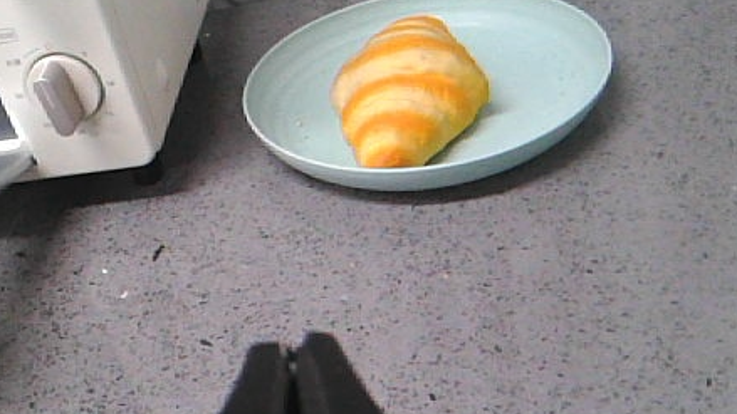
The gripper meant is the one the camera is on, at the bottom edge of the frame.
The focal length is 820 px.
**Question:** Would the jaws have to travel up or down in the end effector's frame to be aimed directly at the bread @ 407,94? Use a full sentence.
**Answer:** In gripper coordinates, the vertical direction toward the bread @ 407,94 is down.

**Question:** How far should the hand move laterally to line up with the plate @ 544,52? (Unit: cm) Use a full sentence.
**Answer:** The horizontal offset in the image from the tool tip to the plate @ 544,52 is 14.8 centimeters to the right.

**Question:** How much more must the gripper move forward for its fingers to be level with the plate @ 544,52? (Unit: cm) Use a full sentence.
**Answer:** The forward distance from the fingertips along the approach axis to the plate @ 544,52 is 36.6 centimeters.

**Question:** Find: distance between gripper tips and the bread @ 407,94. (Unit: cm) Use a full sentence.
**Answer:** The separation between the fingertips and the bread @ 407,94 measures 30.7 centimeters.

